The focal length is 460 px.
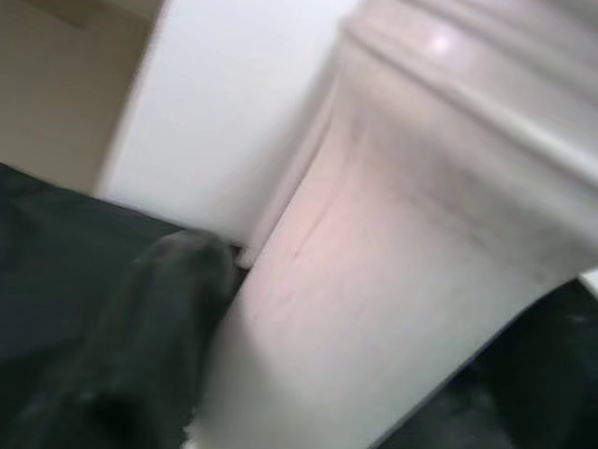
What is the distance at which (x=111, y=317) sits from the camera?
0.199ft

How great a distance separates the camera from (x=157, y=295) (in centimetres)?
6.5

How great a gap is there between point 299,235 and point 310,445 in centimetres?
3.5

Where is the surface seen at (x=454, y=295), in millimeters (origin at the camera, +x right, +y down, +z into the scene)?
(20, 9, 59)

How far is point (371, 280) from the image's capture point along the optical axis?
61 millimetres

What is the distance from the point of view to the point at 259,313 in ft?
0.227

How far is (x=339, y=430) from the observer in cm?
7.1

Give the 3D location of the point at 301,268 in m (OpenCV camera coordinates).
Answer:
(0.000, 0.006, 0.065)

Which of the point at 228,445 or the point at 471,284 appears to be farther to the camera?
the point at 228,445

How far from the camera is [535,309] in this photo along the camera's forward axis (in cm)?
6.1

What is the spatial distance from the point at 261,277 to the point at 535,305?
38mm

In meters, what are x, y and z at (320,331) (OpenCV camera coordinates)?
(0.003, 0.015, 0.065)

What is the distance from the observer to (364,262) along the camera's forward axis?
6.1 cm

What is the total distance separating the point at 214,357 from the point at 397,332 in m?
0.031

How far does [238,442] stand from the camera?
0.078 metres

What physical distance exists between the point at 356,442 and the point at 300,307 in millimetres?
26

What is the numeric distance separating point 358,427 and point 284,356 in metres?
0.017

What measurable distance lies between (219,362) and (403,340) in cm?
3.1

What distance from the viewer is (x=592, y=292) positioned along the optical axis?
0.196ft
